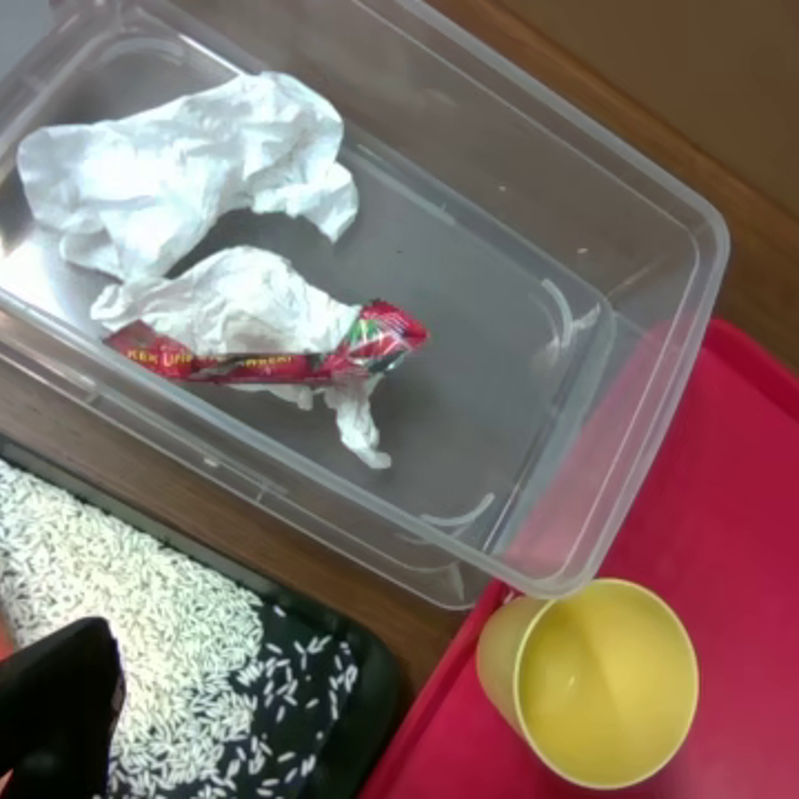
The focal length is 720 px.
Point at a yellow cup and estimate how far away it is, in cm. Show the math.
Position in the image: (587, 662)
Edges: (525, 737), (669, 609)
Apparent size = sqrt((669 - 525)^2 + (737 - 609)^2) = 193 px
Actual size ≈ 8.3 cm
Distance from the camera = focal length * actual size / apparent size = 720 * 8.3 / 193 = 31.0 cm
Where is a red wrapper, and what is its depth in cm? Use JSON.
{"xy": [382, 336], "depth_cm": 30.2}
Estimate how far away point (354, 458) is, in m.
0.341
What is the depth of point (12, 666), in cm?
7.6
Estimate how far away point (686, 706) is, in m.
0.282
